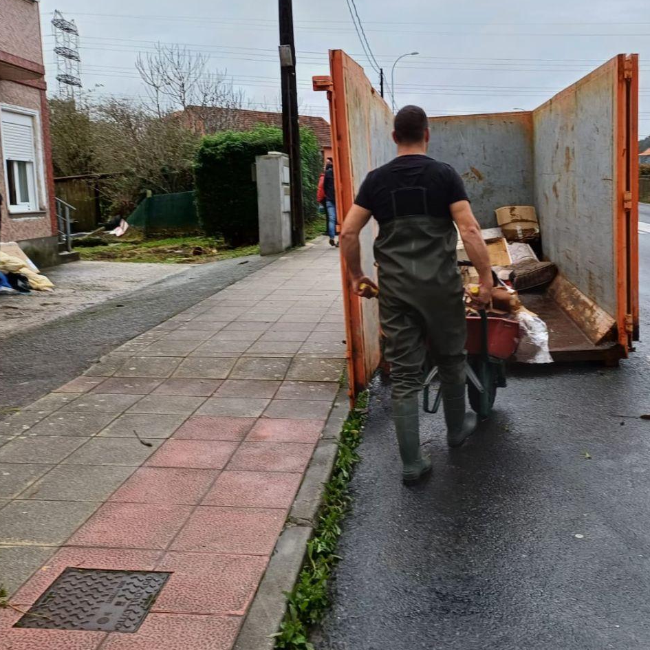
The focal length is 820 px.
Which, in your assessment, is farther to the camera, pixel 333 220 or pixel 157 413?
pixel 333 220

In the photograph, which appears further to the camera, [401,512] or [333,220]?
[333,220]

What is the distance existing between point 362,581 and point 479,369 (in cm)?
219

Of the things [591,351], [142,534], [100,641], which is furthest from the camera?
[591,351]

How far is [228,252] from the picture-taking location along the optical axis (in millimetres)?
18213

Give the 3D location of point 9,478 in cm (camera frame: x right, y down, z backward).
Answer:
(-172, 84, -444)

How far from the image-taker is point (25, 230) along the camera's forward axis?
14185 mm

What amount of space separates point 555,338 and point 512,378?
111cm

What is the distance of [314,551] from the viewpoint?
362 centimetres

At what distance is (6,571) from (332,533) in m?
1.44

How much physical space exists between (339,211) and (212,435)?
1.73 m

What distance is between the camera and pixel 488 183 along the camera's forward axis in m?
11.1

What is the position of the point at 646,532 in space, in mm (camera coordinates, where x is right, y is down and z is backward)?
(1470, 951, -3779)

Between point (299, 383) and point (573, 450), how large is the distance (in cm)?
228

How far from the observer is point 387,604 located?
323 cm

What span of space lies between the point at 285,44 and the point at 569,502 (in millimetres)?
14923

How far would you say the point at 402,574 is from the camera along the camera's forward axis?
11.4ft

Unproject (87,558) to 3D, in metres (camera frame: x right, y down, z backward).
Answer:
(-1.03, 1.01, -3.51)

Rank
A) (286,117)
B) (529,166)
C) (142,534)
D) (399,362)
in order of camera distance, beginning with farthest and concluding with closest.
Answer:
(286,117) > (529,166) > (399,362) > (142,534)

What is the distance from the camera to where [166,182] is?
81.4 feet

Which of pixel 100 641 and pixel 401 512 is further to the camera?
pixel 401 512

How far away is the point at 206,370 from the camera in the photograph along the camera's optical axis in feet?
22.4

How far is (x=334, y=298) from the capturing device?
409 inches
